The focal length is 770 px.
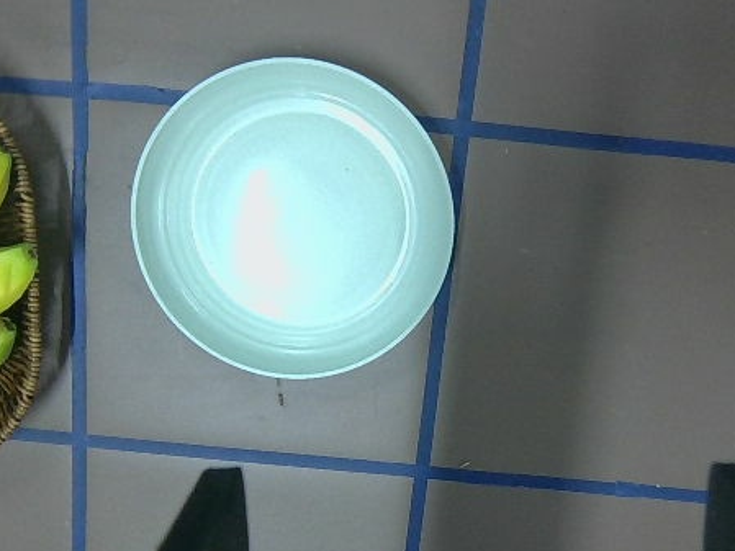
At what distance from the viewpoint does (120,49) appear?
477 millimetres

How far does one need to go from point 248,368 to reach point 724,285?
12.31 inches

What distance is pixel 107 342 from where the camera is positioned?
0.518m

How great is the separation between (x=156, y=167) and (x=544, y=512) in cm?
34.5

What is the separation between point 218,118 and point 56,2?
118 mm

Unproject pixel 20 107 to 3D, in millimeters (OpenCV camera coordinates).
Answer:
(-213, -103, 488)

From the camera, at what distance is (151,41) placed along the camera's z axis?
1.556 feet

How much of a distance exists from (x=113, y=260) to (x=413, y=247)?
19.3 centimetres

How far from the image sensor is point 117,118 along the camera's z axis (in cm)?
48.5

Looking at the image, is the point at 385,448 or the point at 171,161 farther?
the point at 385,448

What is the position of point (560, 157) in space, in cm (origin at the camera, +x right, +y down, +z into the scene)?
(12.1, -7.4, 47.3)

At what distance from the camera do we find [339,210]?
48.2 centimetres

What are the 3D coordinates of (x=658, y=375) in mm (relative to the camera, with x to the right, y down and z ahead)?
(195, 67, 499)

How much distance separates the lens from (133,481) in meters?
0.538

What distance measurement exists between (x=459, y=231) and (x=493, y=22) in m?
0.128

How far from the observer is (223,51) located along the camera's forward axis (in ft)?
1.551

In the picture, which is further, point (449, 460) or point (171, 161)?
point (449, 460)

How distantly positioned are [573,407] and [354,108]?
0.244 m

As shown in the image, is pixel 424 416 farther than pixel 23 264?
Yes

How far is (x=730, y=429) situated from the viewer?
19.86 inches

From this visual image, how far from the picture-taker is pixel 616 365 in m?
0.499
